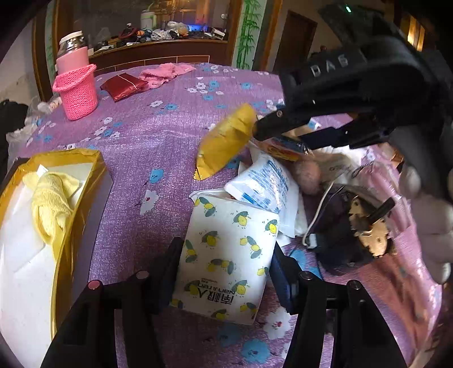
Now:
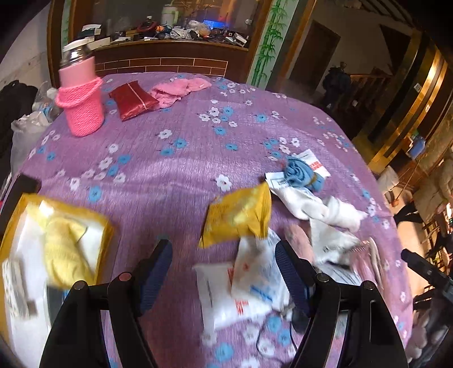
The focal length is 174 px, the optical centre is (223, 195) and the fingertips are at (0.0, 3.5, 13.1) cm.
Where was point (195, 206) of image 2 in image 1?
[189, 144]
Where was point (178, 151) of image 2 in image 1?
[170, 111]
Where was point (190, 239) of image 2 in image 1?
[186, 171]
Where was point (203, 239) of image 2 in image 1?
[198, 170]
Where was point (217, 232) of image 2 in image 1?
[212, 157]
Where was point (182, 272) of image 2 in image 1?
[179, 200]
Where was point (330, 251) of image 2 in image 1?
[336, 170]
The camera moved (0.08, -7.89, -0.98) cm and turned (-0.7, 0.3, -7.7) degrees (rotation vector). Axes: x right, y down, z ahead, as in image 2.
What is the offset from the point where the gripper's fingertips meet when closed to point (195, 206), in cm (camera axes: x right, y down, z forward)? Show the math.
Match in image 1: (189, 144)
Lens distortion: small
Without the rotation = (189, 144) rotated by (0.7, -0.3, 7.7) degrees = (195, 137)
Disparity in y = 137 - 206 = -69 px
Pixels from centre = 137 - 195 = -58 px
Depth = (focal length * move down - pixels from centre * move ahead) / disparity = (174 * (-7.89) - (-58) * (-0.98)) / (-69) = (-1372.86 - 56.84) / (-69) = -1429.7 / (-69) = 20.7 cm
Right of the camera = (x - centre x) * depth / focal length = (195 - 223) * 20.7 / 174 = -3.3 cm
Down from the camera = (y - centre y) * depth / focal length = (206 - 195) * 20.7 / 174 = 1.3 cm
From the fingertips = (right, down, depth) - fingertips = (-3.3, 1.3, 20.7) - (0.0, 3.5, 13.1) = (-3.3, -2.2, 7.6) cm
If I closed now, would that point be between the fingertips? no
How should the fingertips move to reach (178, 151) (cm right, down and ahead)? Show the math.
Match in image 1: (170, 111)
Lens distortion: too large to triangulate
Estimated depth ~ 25.3 cm
Right of the camera ~ -6.9 cm
Down from the camera ~ -6.7 cm
From the fingertips = (right, down, depth) - fingertips = (-6.9, -6.7, 25.3) - (0.0, 3.5, 13.1) = (-6.9, -10.2, 12.2) cm
If I closed now, would that point be between the fingertips? no
